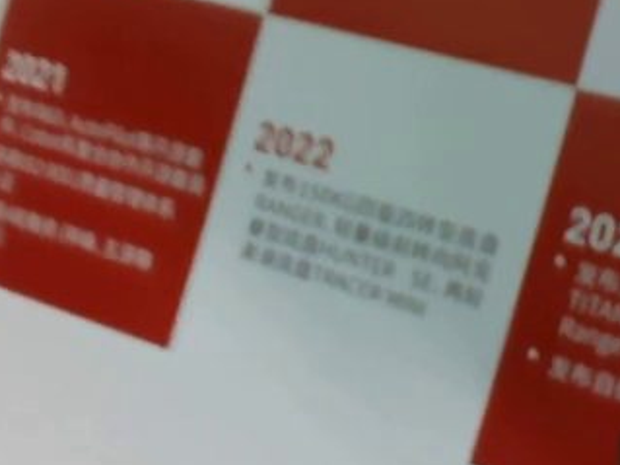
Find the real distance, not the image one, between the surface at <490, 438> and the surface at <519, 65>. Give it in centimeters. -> around 4.3 centimeters
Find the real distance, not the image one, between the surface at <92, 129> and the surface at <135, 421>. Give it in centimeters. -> around 3.9 centimeters
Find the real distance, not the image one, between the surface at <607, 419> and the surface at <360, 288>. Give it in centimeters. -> around 3.3 centimeters
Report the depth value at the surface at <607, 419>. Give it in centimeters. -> around 12.7 centimeters
